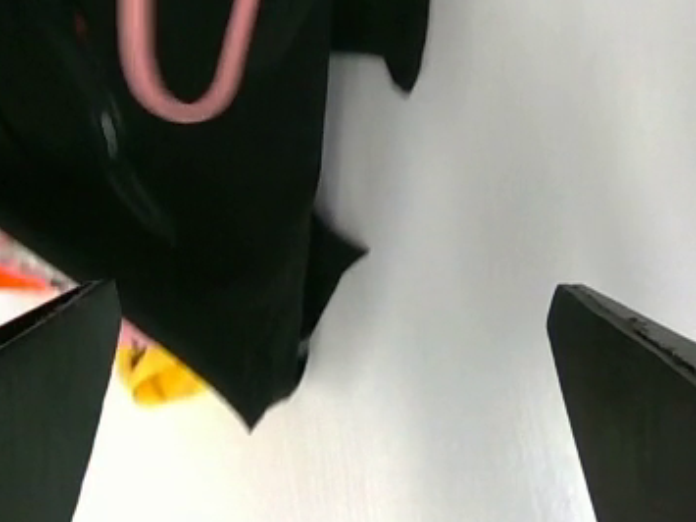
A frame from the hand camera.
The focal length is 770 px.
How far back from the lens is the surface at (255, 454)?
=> 53.1 cm
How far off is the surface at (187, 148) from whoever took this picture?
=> 30.3 cm
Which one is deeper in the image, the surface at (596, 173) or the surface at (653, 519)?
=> the surface at (596, 173)
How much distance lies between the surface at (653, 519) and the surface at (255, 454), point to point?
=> 44.2 cm
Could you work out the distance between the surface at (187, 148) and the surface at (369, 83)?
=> 21.0 cm
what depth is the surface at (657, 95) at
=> 40.8 cm
